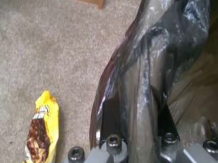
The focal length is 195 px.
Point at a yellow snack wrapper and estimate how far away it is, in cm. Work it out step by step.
Position in the image: (35, 150)
Edges: (24, 148), (54, 158)
Size in the image = √((54 - 24)² + (158 - 148)²) = 32 px
Real size ≈ 5.7 cm
Distance from the camera = focal length × real size / size in the image = 195 × 5.7 / 32 = 34.7 cm
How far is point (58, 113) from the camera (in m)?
0.405
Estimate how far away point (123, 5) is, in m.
0.667
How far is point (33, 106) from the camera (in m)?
0.446
